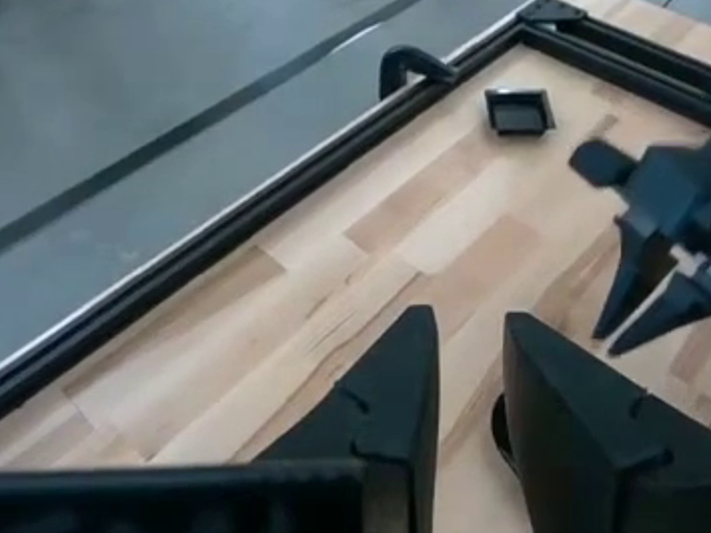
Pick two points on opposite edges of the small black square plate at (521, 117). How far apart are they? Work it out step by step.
Physical size ≈ 6.0 cm
Opposite edges: (487, 112), (549, 112)
Size in the image = 549 − 487 = 62 px
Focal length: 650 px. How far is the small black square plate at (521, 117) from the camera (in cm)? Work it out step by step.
Distance from the camera = focal length × physical size / size in the image = 650 × 6.0 / 62 = 62.9 cm
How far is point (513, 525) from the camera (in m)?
0.386
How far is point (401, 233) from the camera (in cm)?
54.1
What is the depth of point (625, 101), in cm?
66.4
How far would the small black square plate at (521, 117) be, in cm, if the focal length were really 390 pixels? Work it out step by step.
Distance from the camera = focal length × physical size / size in the image = 390 × 6.0 / 62 = 37.7 cm
